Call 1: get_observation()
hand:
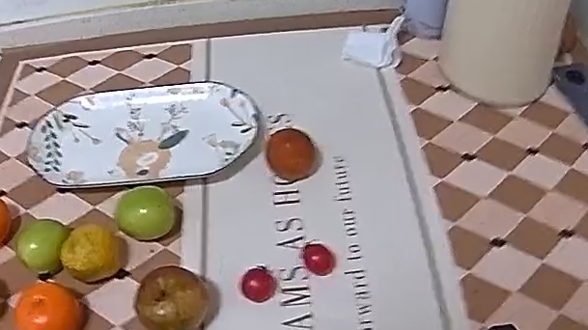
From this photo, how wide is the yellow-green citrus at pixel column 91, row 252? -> 0.063 meters.
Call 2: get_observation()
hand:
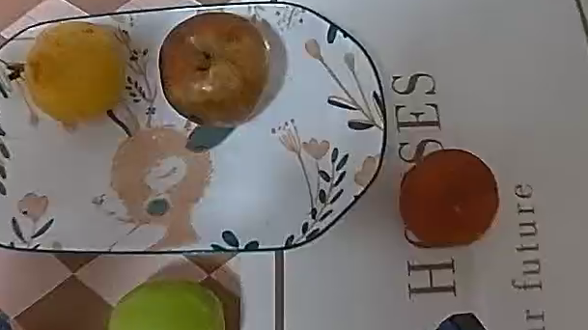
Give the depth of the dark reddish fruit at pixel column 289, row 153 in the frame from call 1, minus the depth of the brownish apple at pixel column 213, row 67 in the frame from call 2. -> 0.310 meters.
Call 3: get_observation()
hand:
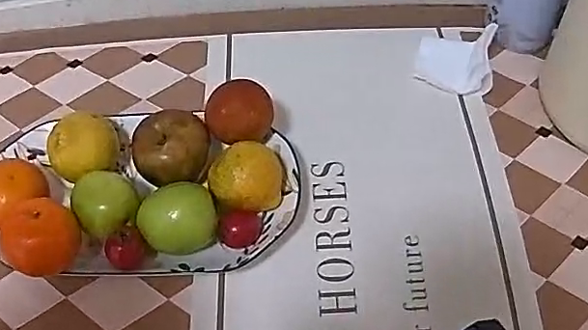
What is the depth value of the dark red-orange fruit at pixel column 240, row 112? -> 0.470 meters.
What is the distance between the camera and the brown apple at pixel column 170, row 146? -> 0.466 meters.
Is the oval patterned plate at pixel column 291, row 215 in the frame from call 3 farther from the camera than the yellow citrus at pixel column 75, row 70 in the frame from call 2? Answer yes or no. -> Yes.
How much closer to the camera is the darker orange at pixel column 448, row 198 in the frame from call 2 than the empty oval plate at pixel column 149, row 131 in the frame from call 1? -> 0.436 meters.
